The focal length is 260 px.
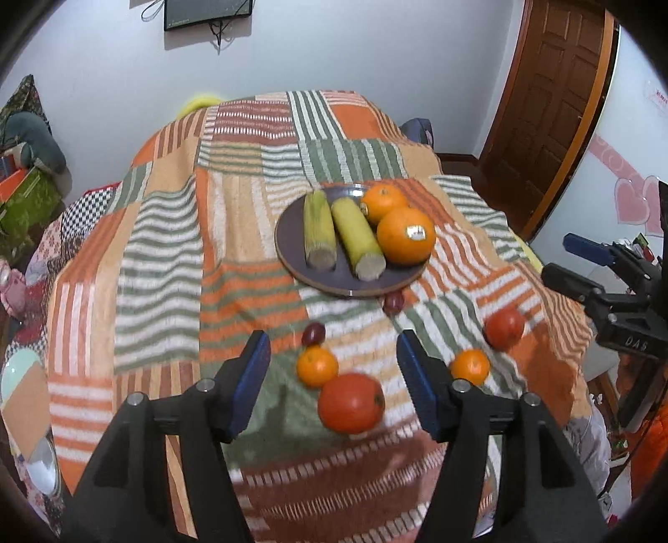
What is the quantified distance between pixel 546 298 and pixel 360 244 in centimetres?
28.5

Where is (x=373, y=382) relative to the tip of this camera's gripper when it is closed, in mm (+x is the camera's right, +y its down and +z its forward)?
(28, 45, 37)

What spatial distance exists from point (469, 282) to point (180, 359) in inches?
13.01

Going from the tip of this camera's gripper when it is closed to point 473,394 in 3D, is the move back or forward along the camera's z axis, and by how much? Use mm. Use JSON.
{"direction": "back", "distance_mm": 65}

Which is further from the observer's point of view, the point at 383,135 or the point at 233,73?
the point at 233,73

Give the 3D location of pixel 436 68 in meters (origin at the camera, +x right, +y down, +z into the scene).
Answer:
(0.660, -1.306, 1.192)

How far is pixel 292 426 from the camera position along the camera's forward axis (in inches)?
6.75

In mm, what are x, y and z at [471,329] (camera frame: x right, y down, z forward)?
(146, 65, 242)

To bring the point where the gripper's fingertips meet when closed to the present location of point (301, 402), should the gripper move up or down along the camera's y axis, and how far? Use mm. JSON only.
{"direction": "down", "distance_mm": 72}

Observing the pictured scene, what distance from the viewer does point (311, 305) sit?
0.825ft

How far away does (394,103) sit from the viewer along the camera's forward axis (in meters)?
1.343

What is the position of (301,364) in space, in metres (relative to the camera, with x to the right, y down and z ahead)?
(-0.027, 0.076, 0.193)

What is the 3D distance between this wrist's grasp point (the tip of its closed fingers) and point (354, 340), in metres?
0.108

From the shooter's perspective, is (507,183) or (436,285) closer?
(436,285)

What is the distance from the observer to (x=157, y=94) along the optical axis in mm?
780

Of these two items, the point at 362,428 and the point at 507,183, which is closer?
the point at 362,428

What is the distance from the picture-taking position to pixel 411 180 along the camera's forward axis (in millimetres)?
433

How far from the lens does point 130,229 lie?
0.917 feet

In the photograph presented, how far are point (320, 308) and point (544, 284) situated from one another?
0.201 m

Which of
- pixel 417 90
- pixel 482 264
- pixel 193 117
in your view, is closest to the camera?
pixel 482 264

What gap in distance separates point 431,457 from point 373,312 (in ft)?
0.497

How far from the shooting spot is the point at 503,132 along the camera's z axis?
59.87 inches

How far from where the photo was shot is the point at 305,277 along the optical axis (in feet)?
0.870

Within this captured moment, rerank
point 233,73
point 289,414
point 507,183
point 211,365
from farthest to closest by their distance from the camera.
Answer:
point 507,183
point 233,73
point 211,365
point 289,414

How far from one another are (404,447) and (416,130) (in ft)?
5.108

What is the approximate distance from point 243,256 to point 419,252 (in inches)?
7.79

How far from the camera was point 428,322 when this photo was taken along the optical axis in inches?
9.61
